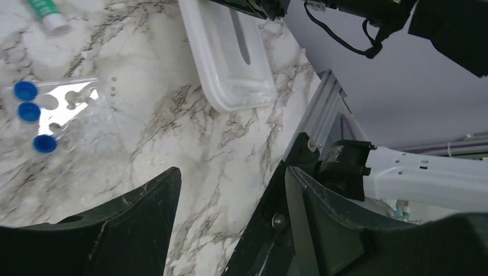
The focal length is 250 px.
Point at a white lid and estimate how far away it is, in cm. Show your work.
Position in the image: (54, 22)
Edges: (47, 29), (64, 19)
Apparent size = √((64 − 47)² + (29 − 19)²) = 20 px
Real size ≈ 1.9 cm
Depth = focal length × real size / apparent size = 250 × 1.9 / 20 = 23.8 cm
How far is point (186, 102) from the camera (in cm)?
34.6
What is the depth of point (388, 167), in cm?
32.5
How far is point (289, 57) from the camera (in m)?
0.525
